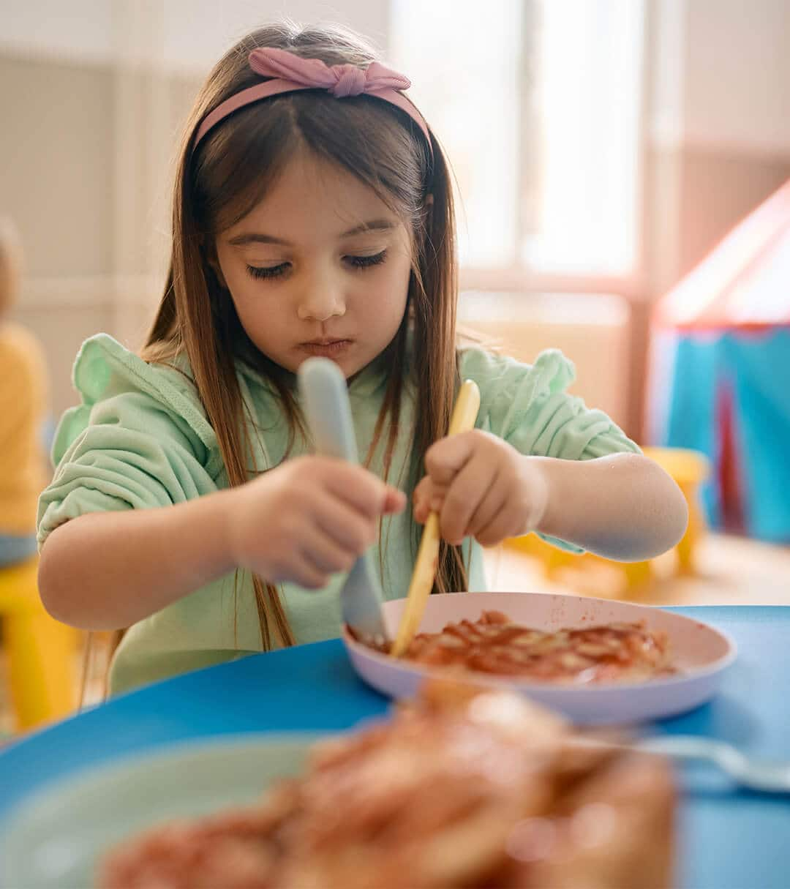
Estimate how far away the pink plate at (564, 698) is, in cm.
51.9
